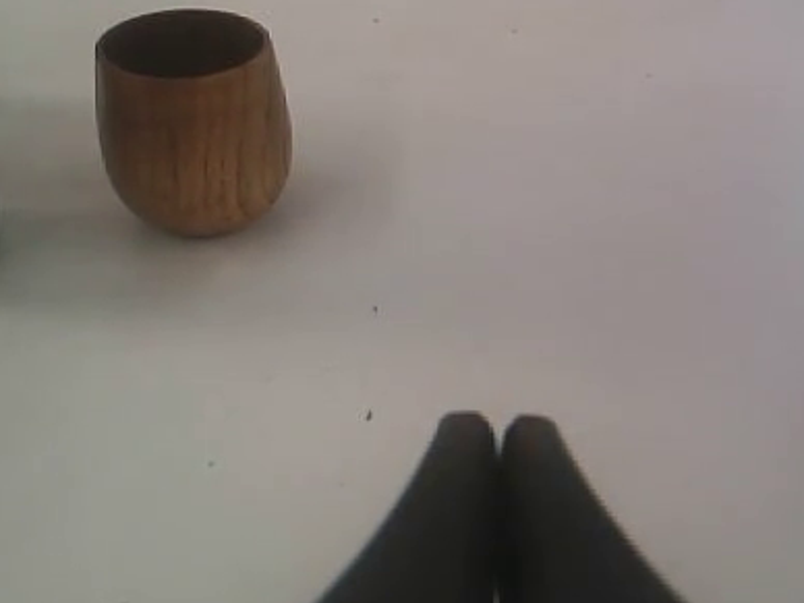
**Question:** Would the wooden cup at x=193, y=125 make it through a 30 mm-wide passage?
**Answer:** No

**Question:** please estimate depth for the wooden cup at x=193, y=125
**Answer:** 419 mm

